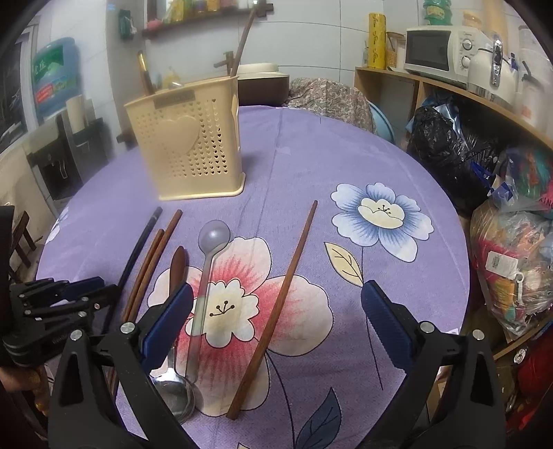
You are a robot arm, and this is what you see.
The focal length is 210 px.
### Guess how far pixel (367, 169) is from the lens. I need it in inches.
About 13in.

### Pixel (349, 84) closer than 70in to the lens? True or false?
true

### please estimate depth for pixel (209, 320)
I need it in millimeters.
Looks like 157mm.

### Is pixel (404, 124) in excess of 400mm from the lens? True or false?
true

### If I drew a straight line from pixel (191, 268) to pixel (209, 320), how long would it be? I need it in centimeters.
Approximately 6cm.

